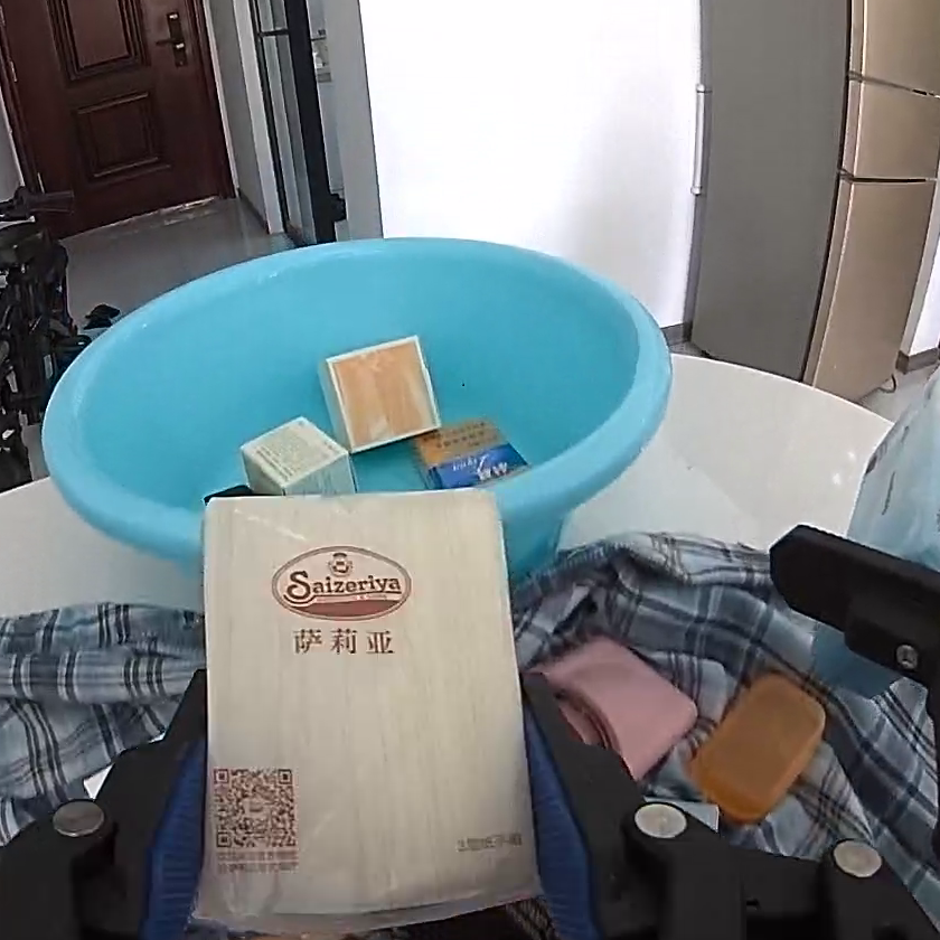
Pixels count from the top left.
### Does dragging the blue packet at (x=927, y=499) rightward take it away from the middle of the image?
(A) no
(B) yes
B

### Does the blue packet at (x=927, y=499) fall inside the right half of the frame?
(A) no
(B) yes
B

